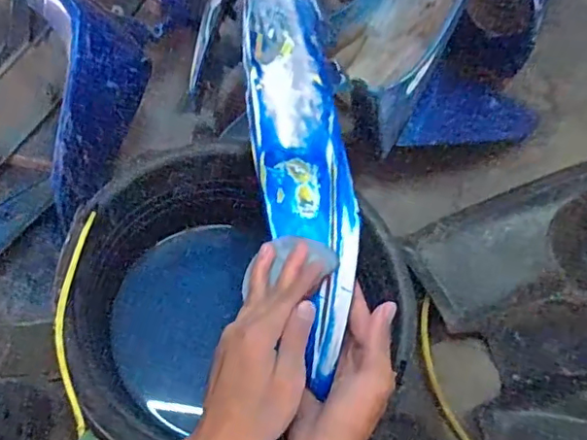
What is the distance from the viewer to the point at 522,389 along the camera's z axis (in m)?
0.759

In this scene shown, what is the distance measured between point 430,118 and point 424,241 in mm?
168

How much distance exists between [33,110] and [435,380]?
688 millimetres

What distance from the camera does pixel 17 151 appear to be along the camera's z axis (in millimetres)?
767

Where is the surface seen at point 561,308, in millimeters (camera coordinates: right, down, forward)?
(338, 119, 783)

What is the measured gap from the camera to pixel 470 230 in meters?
0.786

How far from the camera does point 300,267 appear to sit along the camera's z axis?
1.520 ft

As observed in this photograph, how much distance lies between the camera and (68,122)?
2.087 ft

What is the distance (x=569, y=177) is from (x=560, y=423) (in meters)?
0.310

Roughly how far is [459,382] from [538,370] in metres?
0.100

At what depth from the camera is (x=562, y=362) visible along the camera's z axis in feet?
2.519

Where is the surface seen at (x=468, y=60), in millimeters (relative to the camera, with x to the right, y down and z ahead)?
(221, -208, 788)

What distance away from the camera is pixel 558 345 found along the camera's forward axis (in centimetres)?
77.5

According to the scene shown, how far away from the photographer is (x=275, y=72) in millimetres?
592

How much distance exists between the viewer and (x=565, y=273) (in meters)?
0.794

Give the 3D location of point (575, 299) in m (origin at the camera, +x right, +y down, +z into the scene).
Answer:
(0.357, 0.108, 0.788)
